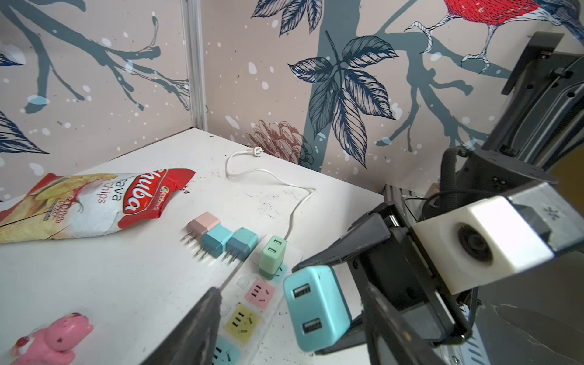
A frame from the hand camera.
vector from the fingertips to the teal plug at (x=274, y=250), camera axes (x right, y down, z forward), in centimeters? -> (-2.3, 4.9, 21.1)
